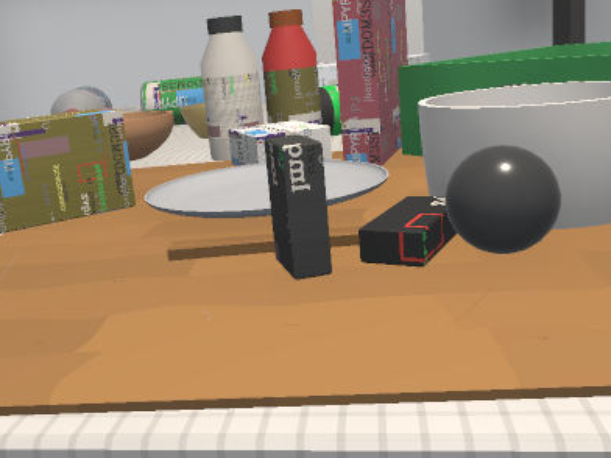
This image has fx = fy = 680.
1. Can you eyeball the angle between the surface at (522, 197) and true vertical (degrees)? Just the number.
14
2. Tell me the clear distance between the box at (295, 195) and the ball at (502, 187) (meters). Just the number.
0.05
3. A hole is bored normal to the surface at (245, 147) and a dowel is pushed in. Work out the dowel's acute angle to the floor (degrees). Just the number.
0
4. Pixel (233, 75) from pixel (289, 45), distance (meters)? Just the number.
0.06
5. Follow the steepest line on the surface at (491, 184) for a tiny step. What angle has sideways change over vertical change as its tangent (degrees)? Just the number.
29
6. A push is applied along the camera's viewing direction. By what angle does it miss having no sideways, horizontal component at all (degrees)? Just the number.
75
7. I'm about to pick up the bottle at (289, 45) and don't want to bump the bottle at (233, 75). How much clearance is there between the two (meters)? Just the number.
0.01
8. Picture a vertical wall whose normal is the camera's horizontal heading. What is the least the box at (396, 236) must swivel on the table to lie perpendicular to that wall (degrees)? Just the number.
28
